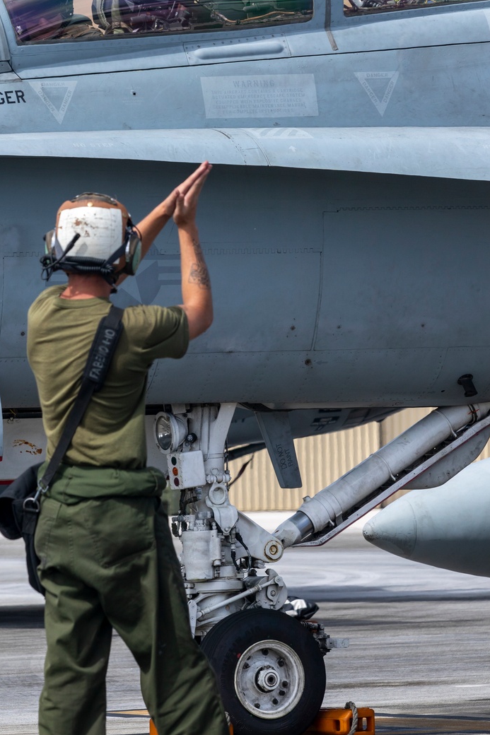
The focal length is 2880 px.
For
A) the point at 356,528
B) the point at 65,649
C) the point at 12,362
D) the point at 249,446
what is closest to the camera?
the point at 65,649

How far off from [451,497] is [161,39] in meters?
9.61

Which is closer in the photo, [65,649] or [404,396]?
[65,649]

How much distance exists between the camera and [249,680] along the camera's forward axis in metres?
13.8

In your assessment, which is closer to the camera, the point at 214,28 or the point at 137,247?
the point at 137,247

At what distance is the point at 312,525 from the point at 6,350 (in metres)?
2.10

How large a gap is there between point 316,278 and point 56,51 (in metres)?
1.74

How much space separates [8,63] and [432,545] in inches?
375

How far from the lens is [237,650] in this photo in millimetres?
13743

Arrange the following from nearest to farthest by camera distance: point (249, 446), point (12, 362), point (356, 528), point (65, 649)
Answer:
point (65, 649), point (12, 362), point (249, 446), point (356, 528)

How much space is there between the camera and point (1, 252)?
13.4 m

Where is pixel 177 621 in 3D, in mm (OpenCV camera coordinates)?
(-213, 808, 9160)

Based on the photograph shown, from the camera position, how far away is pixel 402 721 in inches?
634

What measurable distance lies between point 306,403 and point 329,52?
1.90 meters

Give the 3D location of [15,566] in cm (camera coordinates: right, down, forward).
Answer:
(-385, 335, 4845)

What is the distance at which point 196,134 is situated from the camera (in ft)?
44.4

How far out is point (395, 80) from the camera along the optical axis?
1449 centimetres

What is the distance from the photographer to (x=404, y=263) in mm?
14420

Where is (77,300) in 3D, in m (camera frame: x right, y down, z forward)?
(-0.55, -0.22, 9.45)

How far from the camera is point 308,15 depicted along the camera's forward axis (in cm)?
1430

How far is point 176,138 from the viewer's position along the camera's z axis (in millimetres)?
13421

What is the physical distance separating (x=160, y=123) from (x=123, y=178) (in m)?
0.36
